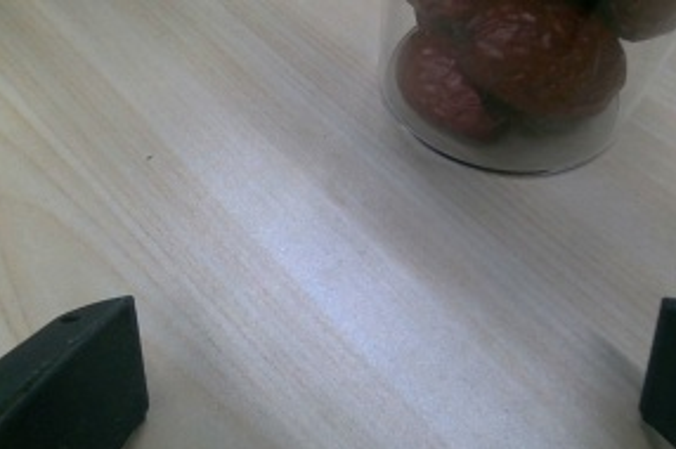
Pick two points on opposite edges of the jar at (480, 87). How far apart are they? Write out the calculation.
Actual size ≈ 5.8 cm
Edge pixels: (384, 87), (644, 87)
Apparent size = 644 − 384 = 260 px
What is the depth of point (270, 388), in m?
0.10
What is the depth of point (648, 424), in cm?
9.3
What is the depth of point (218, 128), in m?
0.13
